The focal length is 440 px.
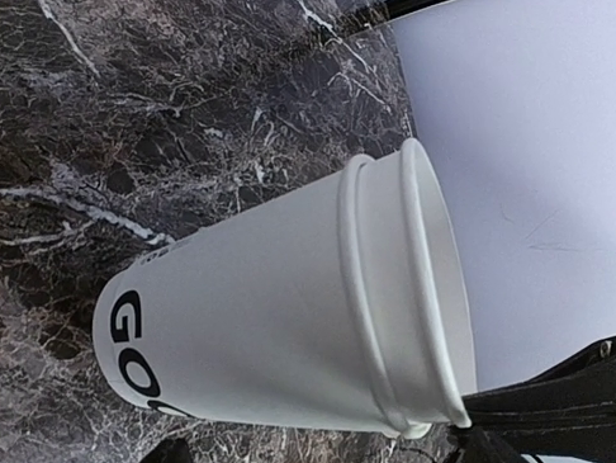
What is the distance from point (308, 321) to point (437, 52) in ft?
2.296

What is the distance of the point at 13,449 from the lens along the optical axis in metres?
0.131

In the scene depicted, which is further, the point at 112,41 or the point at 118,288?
the point at 112,41

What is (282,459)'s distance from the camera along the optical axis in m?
0.264

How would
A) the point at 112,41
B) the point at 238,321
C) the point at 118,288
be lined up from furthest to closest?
the point at 112,41 → the point at 118,288 → the point at 238,321

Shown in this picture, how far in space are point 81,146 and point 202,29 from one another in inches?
5.18

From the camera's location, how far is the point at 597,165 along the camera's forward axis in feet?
1.819

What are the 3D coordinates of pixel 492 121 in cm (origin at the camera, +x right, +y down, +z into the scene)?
(29.4, -17.7, 63.9)

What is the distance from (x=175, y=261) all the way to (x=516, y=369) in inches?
25.92

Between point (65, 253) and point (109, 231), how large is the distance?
0.087 feet

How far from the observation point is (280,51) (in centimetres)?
34.7

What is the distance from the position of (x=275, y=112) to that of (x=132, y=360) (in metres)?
0.237

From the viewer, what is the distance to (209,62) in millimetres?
270

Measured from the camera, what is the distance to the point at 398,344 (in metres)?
0.090

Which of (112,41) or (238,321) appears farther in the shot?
(112,41)

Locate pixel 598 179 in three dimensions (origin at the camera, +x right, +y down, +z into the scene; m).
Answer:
(0.440, -0.079, 0.555)

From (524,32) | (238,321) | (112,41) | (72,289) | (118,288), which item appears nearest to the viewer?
(238,321)

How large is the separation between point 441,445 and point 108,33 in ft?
1.907

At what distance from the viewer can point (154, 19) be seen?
0.233 meters

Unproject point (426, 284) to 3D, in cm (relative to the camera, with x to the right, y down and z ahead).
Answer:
(2.4, 1.1, 8.6)

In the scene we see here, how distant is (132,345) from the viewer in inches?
5.33

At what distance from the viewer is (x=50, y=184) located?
0.170 metres
